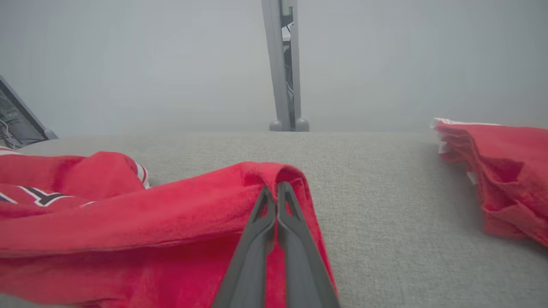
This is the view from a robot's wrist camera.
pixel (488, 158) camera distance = 14.2 cm
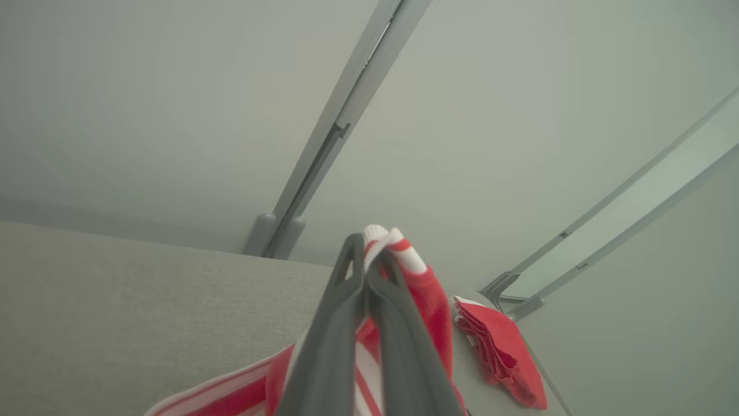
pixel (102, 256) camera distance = 25.6 cm
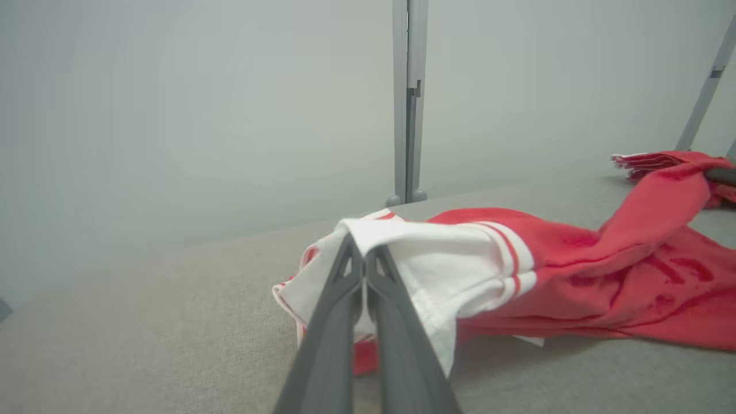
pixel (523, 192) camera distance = 42.3 cm
